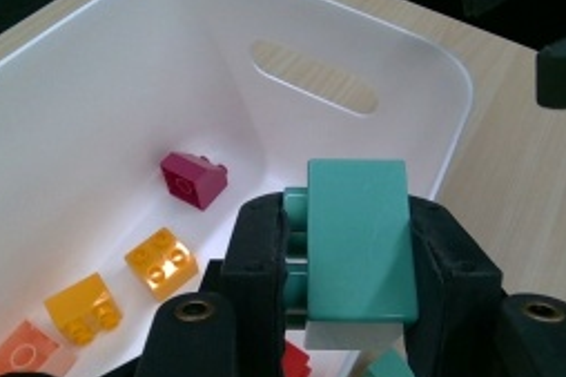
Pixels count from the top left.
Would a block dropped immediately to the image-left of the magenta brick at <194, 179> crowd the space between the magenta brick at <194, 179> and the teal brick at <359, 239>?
no
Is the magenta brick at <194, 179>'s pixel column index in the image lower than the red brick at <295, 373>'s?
yes
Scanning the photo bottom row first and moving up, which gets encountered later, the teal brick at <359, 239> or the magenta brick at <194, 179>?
the magenta brick
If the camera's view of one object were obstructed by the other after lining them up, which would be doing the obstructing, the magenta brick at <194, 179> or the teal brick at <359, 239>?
the teal brick
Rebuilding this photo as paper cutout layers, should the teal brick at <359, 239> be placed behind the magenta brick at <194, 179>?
no
